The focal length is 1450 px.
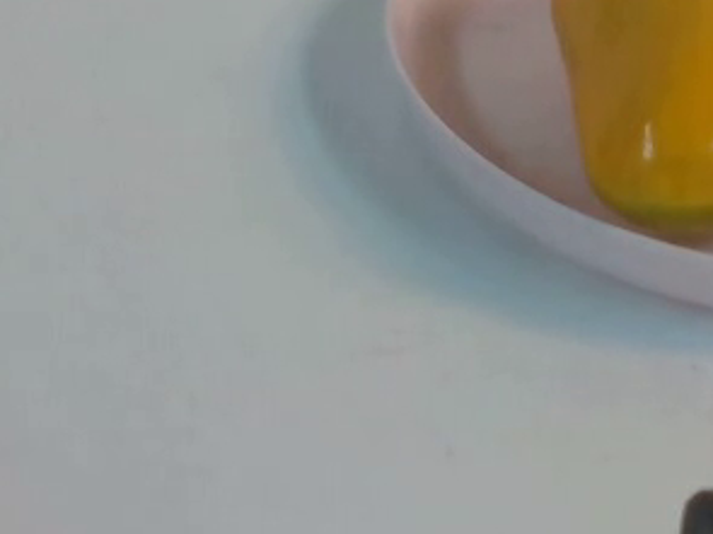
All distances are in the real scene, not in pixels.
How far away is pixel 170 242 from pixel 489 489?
3.76 inches

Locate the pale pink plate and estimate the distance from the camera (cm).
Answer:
[484,83], 37.3 cm

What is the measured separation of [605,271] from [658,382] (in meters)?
0.028

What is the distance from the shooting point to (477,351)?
0.301 metres

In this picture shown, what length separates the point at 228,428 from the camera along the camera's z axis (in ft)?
0.926

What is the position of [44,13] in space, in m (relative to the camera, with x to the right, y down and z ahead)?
(-0.085, -0.070, 0.395)

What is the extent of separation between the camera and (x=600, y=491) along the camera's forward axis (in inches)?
10.81

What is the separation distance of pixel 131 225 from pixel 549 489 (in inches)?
4.48

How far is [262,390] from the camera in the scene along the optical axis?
29.0 cm

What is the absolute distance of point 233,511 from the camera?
0.875 ft

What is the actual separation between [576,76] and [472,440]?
0.089m

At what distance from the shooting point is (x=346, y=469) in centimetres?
27.6

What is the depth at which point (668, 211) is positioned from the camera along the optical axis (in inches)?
11.87

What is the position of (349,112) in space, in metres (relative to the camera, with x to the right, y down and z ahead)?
(-0.002, -0.038, 0.364)

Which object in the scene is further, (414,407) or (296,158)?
(296,158)

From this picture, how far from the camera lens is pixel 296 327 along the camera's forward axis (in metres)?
0.305

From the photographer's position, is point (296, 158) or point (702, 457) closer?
point (702, 457)

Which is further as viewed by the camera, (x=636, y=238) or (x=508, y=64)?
(x=508, y=64)
